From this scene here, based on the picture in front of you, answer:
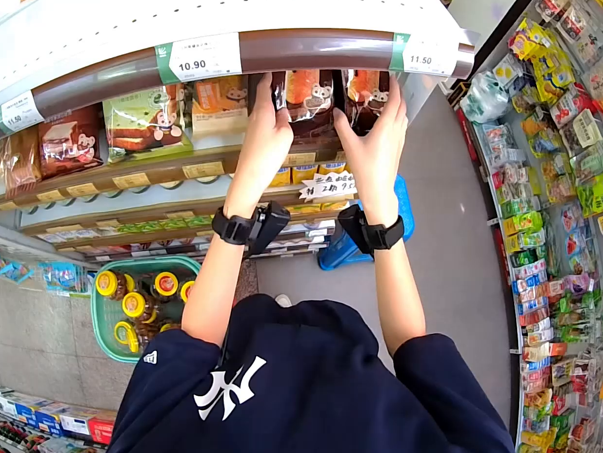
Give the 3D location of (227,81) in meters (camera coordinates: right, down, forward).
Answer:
(-0.106, -0.207, 0.385)

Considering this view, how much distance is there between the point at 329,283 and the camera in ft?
5.180

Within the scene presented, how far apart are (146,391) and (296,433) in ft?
0.585

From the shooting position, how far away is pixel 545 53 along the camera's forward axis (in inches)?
38.88

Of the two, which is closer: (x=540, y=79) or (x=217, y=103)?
(x=217, y=103)

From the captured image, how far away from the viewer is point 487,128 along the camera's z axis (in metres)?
1.634

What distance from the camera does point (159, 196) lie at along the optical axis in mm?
556

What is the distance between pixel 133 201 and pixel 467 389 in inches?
25.52

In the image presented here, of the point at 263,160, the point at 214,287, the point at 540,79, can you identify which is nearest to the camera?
the point at 263,160

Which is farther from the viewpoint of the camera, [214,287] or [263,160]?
[214,287]

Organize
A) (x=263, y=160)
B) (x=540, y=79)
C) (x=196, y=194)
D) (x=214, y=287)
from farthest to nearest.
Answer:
(x=540, y=79) > (x=196, y=194) > (x=214, y=287) > (x=263, y=160)

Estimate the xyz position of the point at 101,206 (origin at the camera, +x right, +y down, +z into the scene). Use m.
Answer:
(-0.430, -0.041, 0.540)

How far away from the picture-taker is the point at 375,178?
353mm

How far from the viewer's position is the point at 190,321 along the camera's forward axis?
0.370 m

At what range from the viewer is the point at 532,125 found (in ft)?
4.176

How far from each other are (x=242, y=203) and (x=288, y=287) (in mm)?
1210

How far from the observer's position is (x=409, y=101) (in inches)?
14.95

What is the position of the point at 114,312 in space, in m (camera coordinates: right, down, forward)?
(-0.628, 0.290, 0.840)

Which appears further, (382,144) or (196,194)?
(196,194)

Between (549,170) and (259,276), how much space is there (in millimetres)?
1713

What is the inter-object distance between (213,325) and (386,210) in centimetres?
27.3

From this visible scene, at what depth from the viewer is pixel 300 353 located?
13.61 inches

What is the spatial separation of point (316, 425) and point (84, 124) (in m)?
0.480
